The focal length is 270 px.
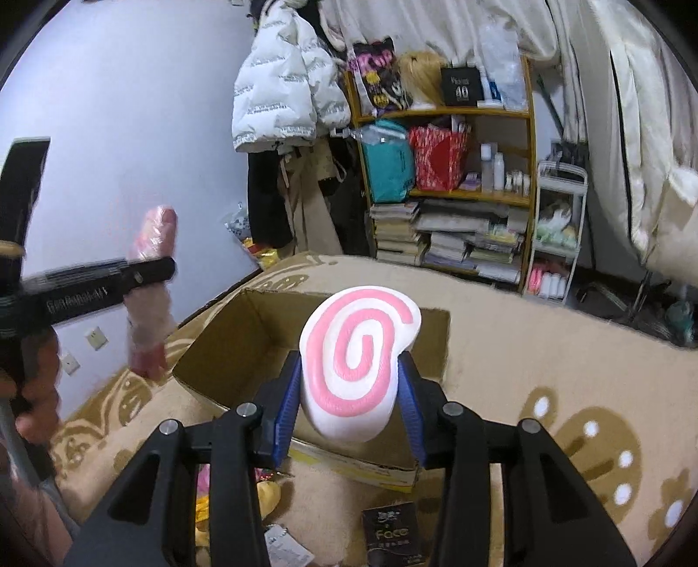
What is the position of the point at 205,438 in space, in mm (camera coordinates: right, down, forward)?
(-43, 45, 63)

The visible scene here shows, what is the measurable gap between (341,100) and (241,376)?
99.3 cm

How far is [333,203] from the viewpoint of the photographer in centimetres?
117.9

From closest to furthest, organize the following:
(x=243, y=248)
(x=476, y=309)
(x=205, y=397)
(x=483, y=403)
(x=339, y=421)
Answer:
(x=339, y=421) → (x=205, y=397) → (x=483, y=403) → (x=476, y=309) → (x=243, y=248)

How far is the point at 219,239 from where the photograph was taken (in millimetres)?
1209

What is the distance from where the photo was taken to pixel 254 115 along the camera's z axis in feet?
2.371

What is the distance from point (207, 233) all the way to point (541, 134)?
1578mm

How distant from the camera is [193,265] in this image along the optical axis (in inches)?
44.85

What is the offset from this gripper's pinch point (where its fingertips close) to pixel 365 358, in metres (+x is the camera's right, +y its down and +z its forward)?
(0.007, -0.006, -0.014)

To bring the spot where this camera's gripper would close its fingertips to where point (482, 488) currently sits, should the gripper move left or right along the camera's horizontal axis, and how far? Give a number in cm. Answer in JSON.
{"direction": "right", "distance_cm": 2.8}

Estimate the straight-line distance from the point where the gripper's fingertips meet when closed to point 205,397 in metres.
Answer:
0.150

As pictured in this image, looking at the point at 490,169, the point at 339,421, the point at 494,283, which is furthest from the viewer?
the point at 494,283

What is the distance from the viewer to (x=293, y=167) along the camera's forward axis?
1027 mm

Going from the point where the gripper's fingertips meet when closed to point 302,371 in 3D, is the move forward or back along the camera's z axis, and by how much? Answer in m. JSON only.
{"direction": "back", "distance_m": 0.019}

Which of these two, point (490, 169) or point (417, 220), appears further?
point (417, 220)

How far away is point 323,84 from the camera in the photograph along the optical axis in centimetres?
76.8

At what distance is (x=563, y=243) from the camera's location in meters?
0.704

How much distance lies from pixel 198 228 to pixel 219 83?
2.488 feet

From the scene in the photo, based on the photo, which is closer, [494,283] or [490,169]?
[490,169]

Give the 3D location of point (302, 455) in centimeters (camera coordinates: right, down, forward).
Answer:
(-4.0, 14.6, 20.2)

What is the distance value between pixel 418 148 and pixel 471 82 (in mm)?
344

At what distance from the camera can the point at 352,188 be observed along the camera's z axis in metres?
1.194

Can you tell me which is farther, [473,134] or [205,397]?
[473,134]

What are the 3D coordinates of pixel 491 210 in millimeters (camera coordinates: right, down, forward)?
(566, -311, 922)

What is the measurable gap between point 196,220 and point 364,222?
2.603ft

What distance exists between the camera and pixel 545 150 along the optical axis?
2.571 ft

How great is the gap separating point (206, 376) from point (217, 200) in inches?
44.31
